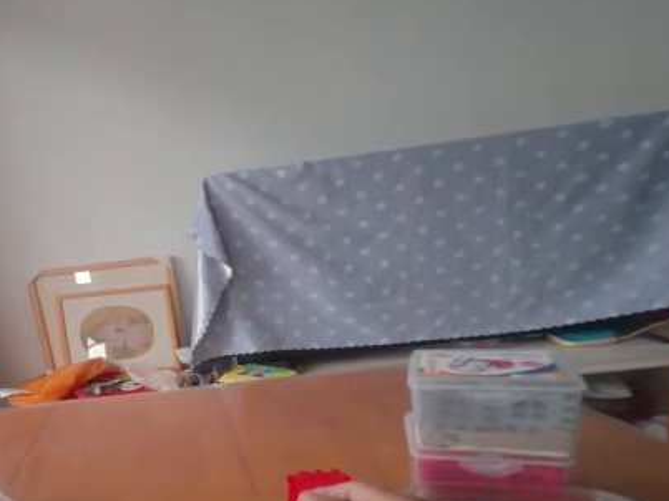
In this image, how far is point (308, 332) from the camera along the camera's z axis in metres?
1.597

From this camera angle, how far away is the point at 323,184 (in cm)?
157.3

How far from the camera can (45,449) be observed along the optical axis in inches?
24.77

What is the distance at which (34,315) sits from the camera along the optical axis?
5.182ft

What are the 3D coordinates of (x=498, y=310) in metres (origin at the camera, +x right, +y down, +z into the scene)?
(0.450, 0.248, 1.809)

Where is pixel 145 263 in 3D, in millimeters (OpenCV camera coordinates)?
(-584, 33, 1657)

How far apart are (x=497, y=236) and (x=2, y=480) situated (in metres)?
1.523

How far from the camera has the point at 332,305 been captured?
1608 millimetres

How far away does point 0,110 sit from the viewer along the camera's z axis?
1611 mm

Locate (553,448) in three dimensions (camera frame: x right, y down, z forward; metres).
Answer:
(0.173, 0.217, 0.490)

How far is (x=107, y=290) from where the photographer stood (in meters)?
1.653

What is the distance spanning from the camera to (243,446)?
26.28 inches

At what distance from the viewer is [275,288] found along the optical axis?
1544mm
